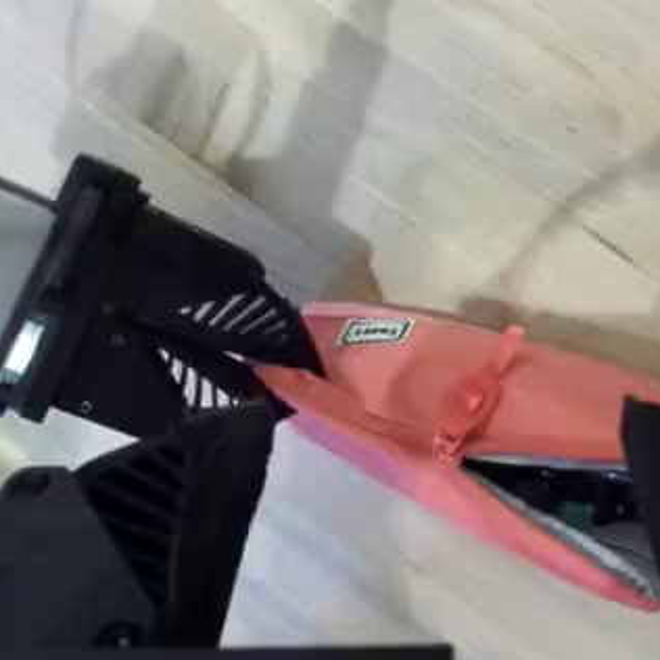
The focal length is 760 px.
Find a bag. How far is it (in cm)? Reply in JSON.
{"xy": [470, 414], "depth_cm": 32.7}
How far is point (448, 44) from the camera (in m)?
0.377
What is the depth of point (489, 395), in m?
0.331
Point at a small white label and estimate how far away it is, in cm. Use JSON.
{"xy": [364, 331], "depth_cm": 37.8}
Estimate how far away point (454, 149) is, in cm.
38.7
